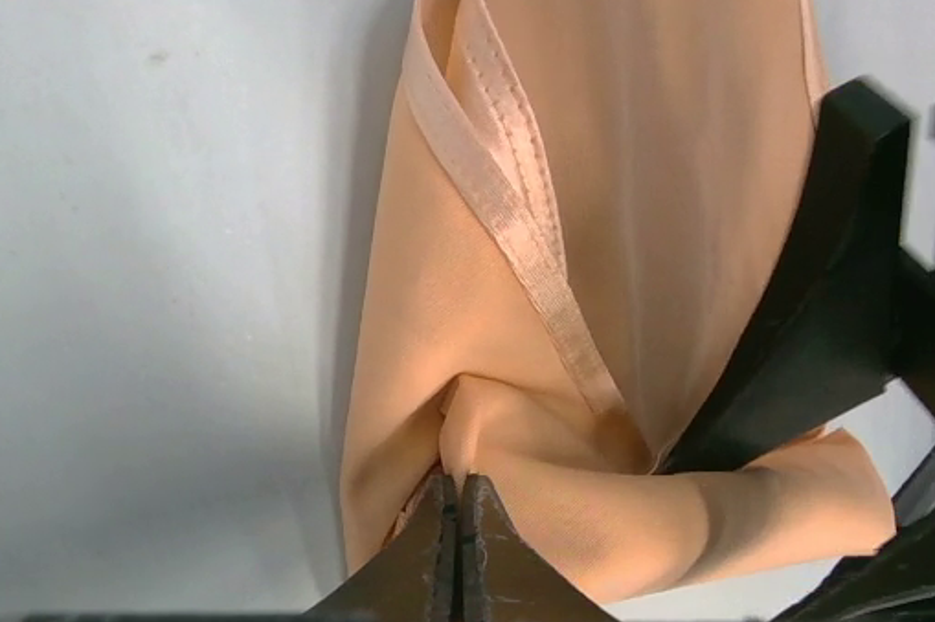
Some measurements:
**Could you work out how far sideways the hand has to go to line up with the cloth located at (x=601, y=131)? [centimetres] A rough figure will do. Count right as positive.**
3

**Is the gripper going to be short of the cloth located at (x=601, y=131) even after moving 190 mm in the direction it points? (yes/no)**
No

